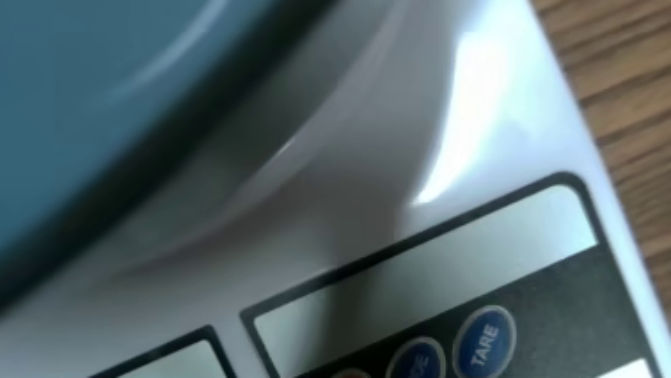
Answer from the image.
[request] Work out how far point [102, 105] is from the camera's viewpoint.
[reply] The distance between the lens and point [102, 105] is 12 cm.
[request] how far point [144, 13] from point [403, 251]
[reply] The straight-line distance between point [144, 13] and point [403, 251] is 7 cm.
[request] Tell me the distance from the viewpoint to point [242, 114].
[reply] Point [242, 114] sits 11 cm from the camera.
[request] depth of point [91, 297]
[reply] In this image, the depth of point [91, 297] is roughly 11 cm.
